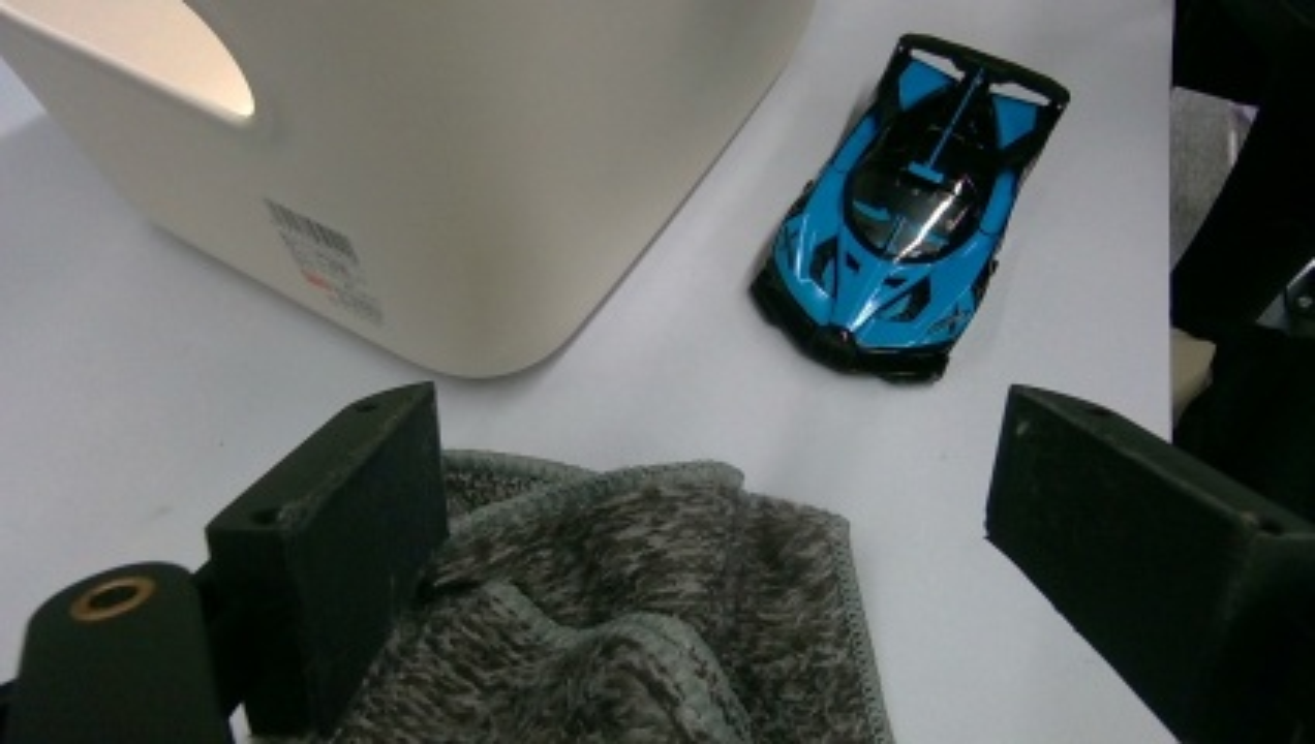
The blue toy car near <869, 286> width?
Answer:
6.3 centimeters
